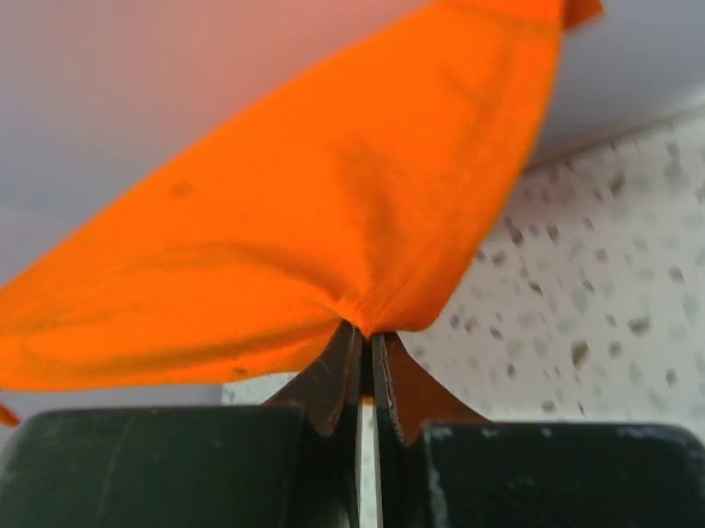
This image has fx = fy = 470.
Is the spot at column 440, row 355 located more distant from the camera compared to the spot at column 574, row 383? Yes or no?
Yes
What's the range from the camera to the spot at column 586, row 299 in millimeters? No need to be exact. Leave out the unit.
434
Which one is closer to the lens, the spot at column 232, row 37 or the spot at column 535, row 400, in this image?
spot at column 232, row 37
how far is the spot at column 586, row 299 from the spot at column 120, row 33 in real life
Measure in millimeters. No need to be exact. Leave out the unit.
457
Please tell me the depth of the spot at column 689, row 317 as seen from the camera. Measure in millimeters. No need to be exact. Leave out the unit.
368
